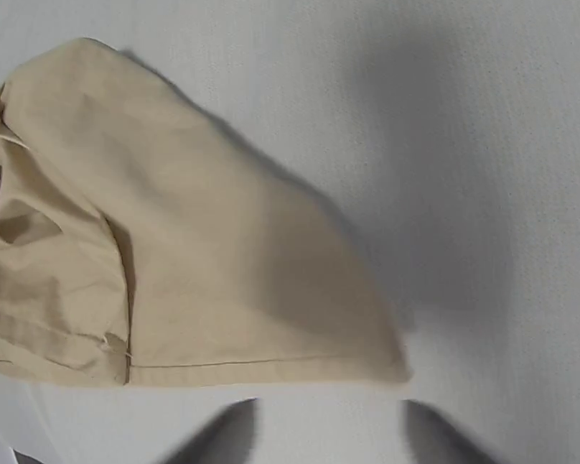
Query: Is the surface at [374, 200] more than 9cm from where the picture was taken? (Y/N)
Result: Y
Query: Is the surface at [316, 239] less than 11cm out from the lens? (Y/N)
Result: N
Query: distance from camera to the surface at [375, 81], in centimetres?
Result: Estimated at 15.0cm.
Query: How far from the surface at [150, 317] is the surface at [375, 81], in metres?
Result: I get 0.174m.
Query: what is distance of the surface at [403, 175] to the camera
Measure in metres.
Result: 0.148m, roughly.
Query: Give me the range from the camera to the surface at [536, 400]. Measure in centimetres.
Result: About 12.9cm.
